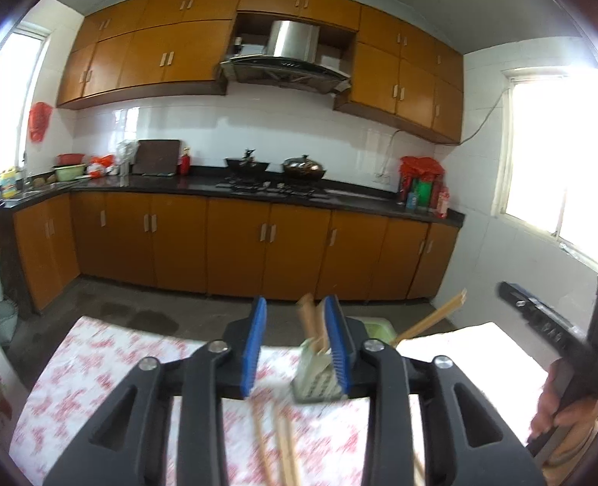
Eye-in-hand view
nearer the camera? the spot at column 346, row 255 or the pale slotted plastic holder at column 316, row 382
Answer in JSON. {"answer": "pale slotted plastic holder at column 316, row 382"}
The pale slotted plastic holder at column 316, row 382 is how far from the spot at column 136, row 279 (m)? Round it. Answer in JSON. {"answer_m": 1.6}
Need depth of the spot at column 448, row 216 from the camera. [m] Round it. Answer in JSON. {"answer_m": 1.7}
How far away does the spot at column 150, row 164 sit from the point where this was shot (m)? Round it. Answer in JSON. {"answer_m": 1.5}
Estimate the camera's range to the spot at column 388, row 259. [m] Round it. Answer in JSON. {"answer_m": 1.6}
What distance is the spot at column 212, row 101 from the camera at (m)? Round it. Answer in JSON. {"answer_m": 1.5}
what is distance of the spot at column 136, row 279 to the camera
[m] Round it. Answer in JSON. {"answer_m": 1.4}
For the log: distance between the spot at column 212, row 101 and the spot at column 150, row 164 (m)? Round it. Answer in JSON. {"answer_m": 0.7}
